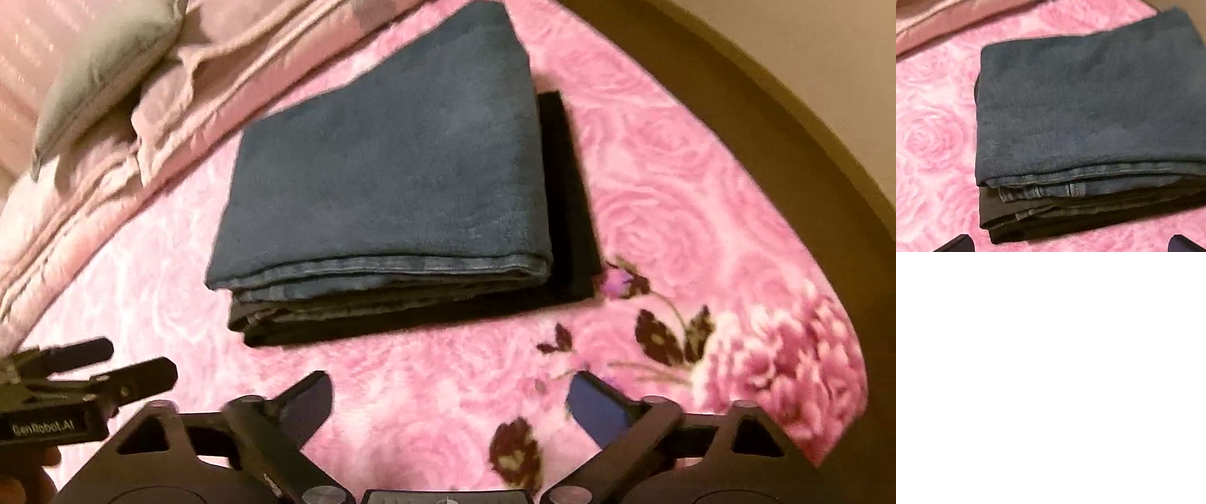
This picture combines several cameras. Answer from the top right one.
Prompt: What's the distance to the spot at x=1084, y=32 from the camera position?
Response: 0.584 m.

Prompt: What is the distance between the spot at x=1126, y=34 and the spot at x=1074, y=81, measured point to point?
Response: 0.136 m.

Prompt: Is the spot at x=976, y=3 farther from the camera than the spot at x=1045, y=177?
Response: Yep.

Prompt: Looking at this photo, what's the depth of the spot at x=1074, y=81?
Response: 0.365 m.

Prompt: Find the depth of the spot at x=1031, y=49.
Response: 0.404 m.

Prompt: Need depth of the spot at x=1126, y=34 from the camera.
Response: 0.428 m.

